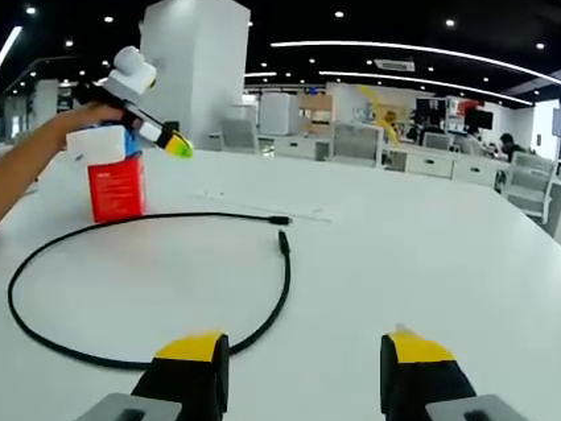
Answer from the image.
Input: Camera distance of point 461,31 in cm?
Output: It's about 301.8 centimetres away.
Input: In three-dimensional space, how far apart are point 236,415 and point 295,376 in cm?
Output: Looks like 4.7 centimetres.
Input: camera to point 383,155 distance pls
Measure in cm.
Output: Depth: 218.8 centimetres.
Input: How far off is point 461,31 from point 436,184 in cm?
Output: 422.0 centimetres or so.
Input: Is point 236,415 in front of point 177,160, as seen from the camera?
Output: Yes
